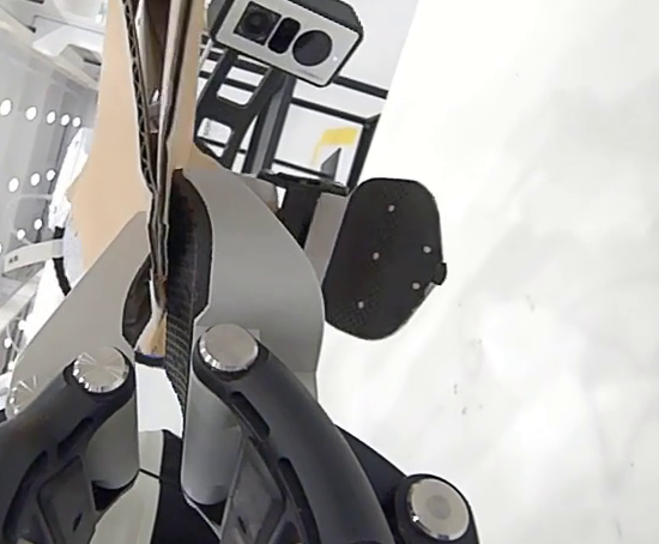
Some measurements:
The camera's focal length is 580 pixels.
Input: What's farther from the viewpoint: the point at (324, 211) or the point at (641, 215)?
[A] the point at (641, 215)
[B] the point at (324, 211)
Output: A
Input: Work out whether the point at (207, 306) or the point at (385, 248) is the more distant one.
[A] the point at (207, 306)
[B] the point at (385, 248)
Output: B
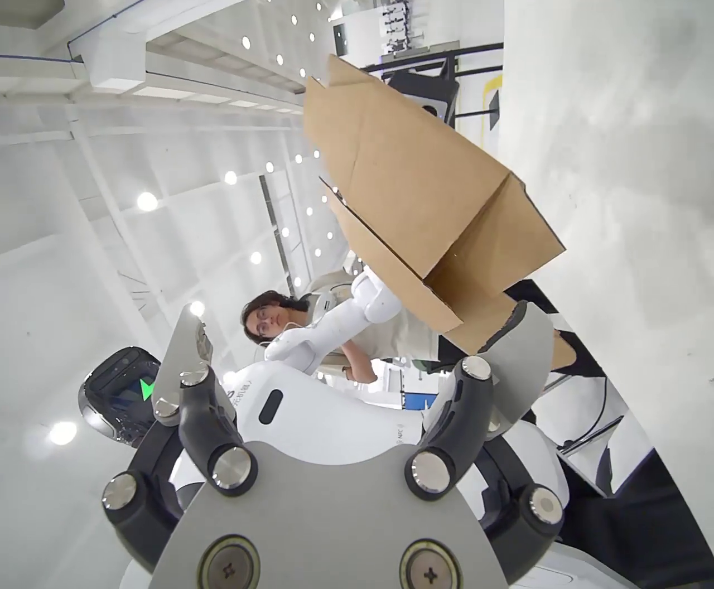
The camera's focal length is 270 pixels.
Input: What's farther from the viewpoint: the point at (179, 197) or the point at (88, 60)?
[A] the point at (179, 197)
[B] the point at (88, 60)
Output: A
Input: Work out whether the point at (597, 336) or the point at (211, 252) is the more distant one.
[A] the point at (211, 252)
[B] the point at (597, 336)
Output: A
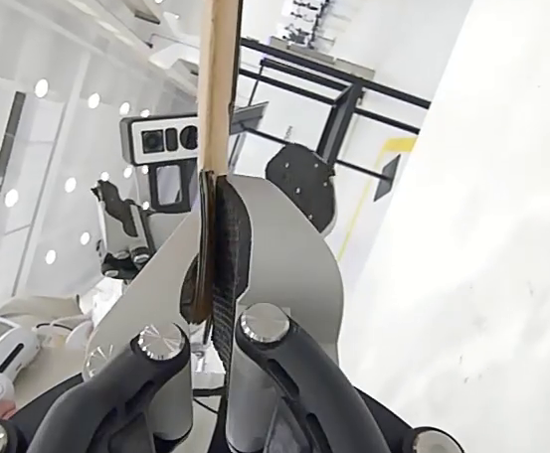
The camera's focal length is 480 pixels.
Input: What's farther from the viewpoint: the point at (44, 64) or the point at (542, 161)?
[A] the point at (44, 64)
[B] the point at (542, 161)
Output: A
Input: Work out whether the point at (212, 160) or the point at (61, 43) is the more distant one.
[A] the point at (61, 43)
[B] the point at (212, 160)
Output: A
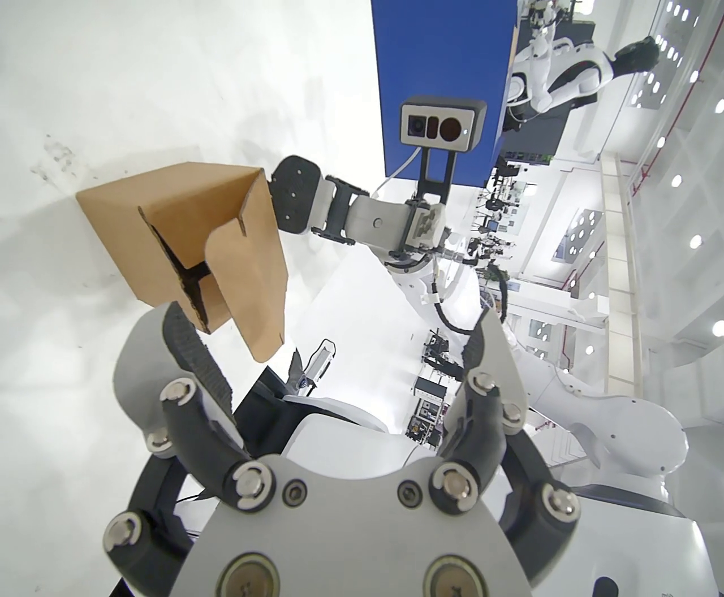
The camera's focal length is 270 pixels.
Input: What's farther from the viewpoint: the point at (503, 350) or the point at (617, 385)?
[A] the point at (503, 350)
[B] the point at (617, 385)
Output: B
Input: Work out whether the point at (248, 63) or the point at (563, 315) is the more distant one.
[A] the point at (563, 315)
[B] the point at (248, 63)
Output: A
